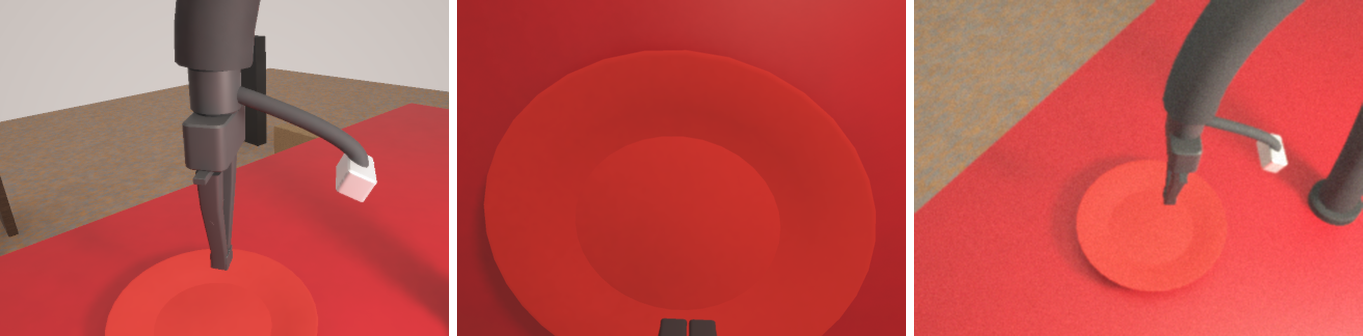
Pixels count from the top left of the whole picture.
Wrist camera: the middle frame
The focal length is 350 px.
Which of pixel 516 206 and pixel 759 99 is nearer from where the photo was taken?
pixel 759 99

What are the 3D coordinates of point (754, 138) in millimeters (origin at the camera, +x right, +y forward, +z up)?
(43, 209, 17)

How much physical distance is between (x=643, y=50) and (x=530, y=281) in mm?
181

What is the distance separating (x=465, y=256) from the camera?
274 mm

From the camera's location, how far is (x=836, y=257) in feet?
0.750

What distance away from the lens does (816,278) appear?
0.788ft

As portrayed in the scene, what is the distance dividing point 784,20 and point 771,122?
0.056m

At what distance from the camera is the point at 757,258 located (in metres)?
0.250

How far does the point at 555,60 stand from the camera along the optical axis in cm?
20.8

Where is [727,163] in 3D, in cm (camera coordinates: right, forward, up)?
(2.9, 22.2, 0.2)

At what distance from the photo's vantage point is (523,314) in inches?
11.62

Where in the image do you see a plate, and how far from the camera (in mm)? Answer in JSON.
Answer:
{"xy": [679, 201], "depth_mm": 236}

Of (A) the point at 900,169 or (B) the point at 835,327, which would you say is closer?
(A) the point at 900,169

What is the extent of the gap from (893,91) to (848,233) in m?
0.088

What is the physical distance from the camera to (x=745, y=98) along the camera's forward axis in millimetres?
191

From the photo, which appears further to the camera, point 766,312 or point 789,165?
point 766,312

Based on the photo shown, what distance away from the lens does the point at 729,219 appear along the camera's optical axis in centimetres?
23.8

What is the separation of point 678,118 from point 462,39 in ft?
0.443
